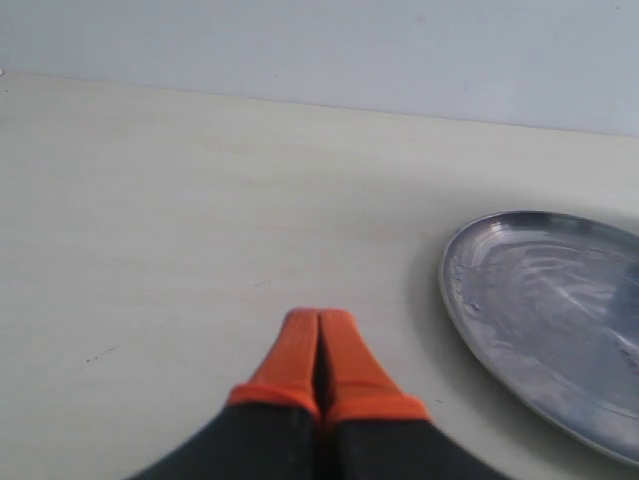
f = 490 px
distance from the plate at (549, 310) to the point at (49, 123): 20 inches
the point at (467, 337)/the point at (49, 123) farther from lens: the point at (49, 123)
more distant of the point at (502, 119) / the point at (266, 304): the point at (502, 119)
the point at (547, 185) vs the plate at (549, 310) closest: the plate at (549, 310)
larger camera distance the point at (464, 335) or the point at (148, 39): the point at (148, 39)
